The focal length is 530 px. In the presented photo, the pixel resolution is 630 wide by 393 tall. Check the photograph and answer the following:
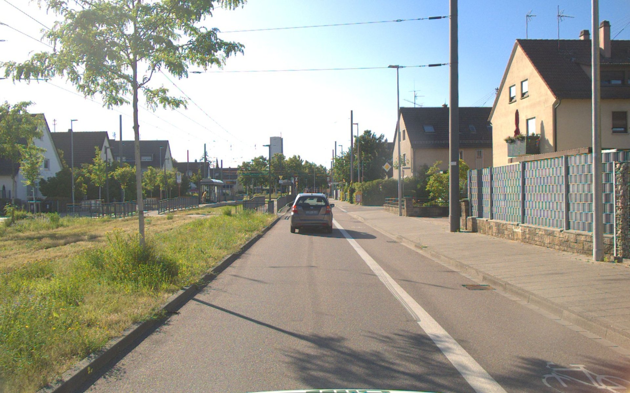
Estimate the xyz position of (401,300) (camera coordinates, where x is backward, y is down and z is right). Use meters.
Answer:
(-7.79, 1.50, 1.20)

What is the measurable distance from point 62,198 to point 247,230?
3725 cm

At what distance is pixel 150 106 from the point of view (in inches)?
413

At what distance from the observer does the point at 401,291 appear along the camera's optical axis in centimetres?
845

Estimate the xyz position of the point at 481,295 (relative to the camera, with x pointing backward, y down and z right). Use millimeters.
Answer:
(-8201, 1517, 2505)

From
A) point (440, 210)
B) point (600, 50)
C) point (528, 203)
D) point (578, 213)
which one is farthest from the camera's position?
point (440, 210)

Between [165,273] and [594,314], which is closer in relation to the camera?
[594,314]

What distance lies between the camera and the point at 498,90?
38808mm

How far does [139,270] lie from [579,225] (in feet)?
30.5

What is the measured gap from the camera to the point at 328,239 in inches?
698

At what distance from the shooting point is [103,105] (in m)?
10.5

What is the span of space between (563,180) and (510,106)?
2669 centimetres

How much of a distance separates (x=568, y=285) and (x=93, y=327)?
679 centimetres

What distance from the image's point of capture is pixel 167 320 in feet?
21.0

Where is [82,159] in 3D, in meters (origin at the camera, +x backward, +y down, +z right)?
(-70.78, -4.32, -31.69)

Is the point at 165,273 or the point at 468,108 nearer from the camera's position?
the point at 165,273

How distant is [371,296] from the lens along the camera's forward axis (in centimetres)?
804

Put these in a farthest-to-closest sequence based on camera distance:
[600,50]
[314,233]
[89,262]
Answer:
[314,233] > [600,50] > [89,262]

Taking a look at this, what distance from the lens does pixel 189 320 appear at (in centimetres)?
649

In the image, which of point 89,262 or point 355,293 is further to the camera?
point 89,262

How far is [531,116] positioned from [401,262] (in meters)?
26.1

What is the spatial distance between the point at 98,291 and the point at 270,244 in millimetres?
8720

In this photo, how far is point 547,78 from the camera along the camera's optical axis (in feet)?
107
